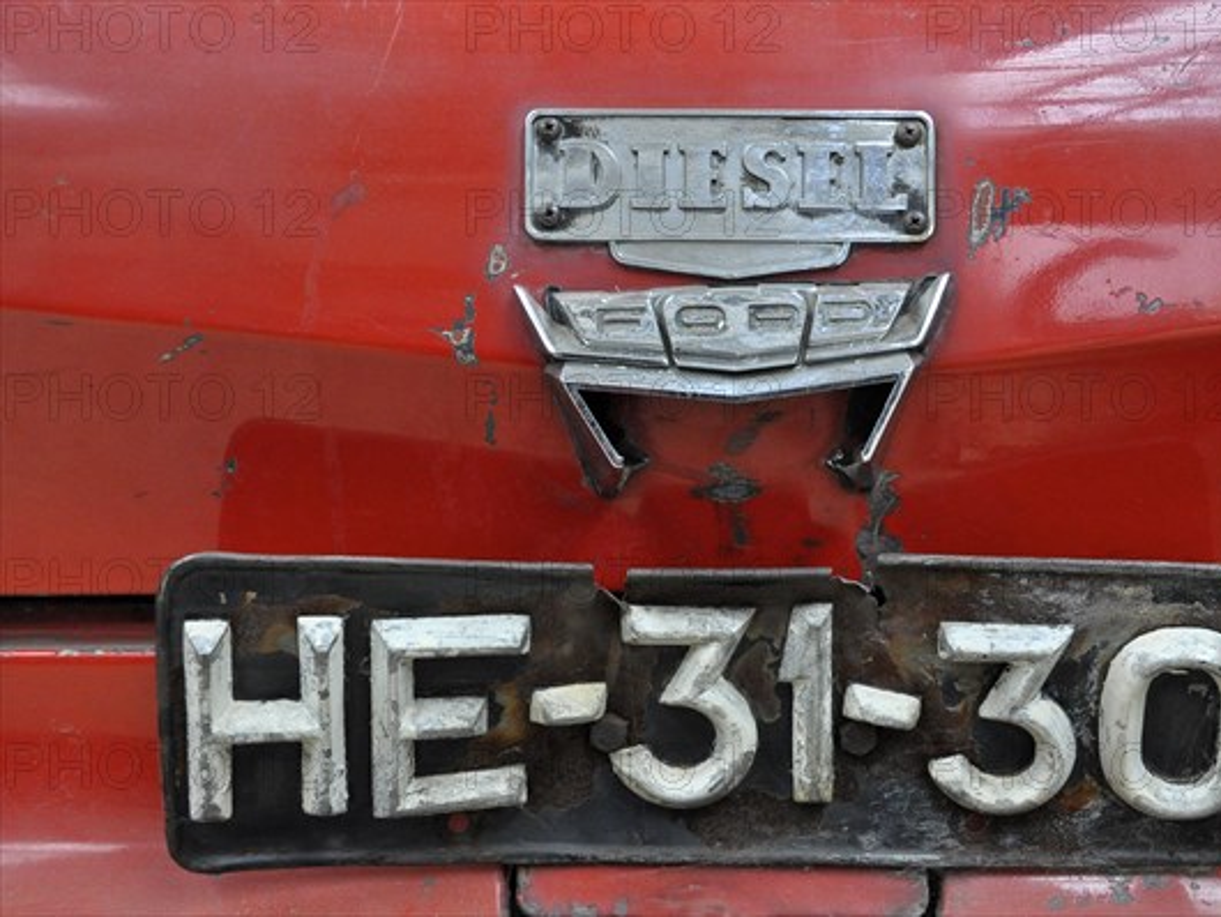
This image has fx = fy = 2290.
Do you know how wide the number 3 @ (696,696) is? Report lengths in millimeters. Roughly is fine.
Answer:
57
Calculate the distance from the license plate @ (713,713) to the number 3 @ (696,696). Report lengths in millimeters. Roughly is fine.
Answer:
9
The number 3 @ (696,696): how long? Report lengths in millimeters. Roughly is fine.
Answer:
80
